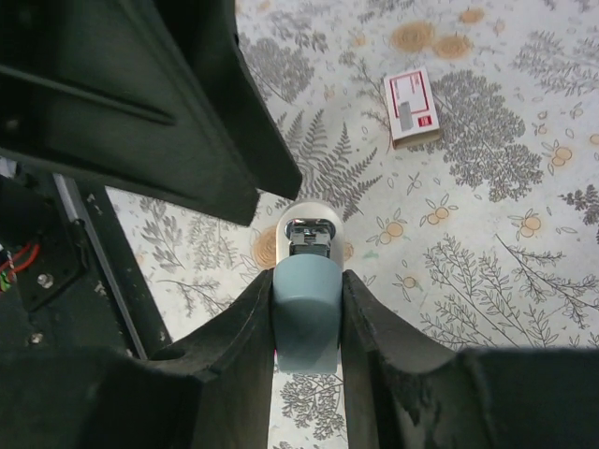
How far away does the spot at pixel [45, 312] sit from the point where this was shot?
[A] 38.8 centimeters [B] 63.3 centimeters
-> A
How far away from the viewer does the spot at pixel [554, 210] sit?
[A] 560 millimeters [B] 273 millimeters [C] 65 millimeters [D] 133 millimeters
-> B
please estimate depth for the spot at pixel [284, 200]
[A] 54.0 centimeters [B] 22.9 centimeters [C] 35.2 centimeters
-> C
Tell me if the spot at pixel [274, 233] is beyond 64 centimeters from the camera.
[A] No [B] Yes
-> A
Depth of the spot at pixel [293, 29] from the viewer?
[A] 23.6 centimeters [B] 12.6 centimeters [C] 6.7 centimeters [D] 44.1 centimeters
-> D
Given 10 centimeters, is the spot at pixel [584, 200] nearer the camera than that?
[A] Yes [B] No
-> B
